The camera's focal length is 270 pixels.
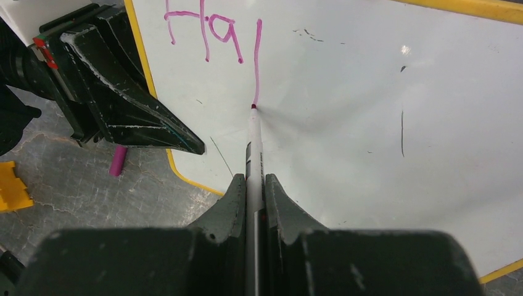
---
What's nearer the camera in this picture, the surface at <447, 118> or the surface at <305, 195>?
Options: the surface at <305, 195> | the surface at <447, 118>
the surface at <447, 118>
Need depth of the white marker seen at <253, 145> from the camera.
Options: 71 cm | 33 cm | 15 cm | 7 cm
15 cm
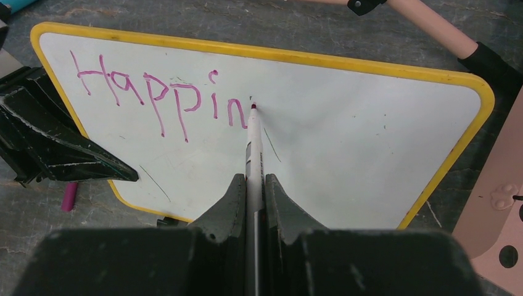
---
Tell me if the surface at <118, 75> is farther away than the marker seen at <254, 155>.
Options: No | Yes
Yes
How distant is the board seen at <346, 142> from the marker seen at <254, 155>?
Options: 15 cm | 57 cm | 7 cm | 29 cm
7 cm
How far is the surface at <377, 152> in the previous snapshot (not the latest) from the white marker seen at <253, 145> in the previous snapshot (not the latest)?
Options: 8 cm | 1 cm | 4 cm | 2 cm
8 cm
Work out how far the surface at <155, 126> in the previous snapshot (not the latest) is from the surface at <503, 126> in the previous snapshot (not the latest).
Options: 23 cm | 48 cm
23 cm
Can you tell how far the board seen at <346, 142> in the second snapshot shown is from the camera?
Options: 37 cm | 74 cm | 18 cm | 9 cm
18 cm
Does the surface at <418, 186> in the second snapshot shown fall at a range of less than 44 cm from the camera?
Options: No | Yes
Yes
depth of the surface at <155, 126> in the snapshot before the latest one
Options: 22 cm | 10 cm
22 cm
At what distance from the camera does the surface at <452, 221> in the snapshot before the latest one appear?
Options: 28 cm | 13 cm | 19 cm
19 cm
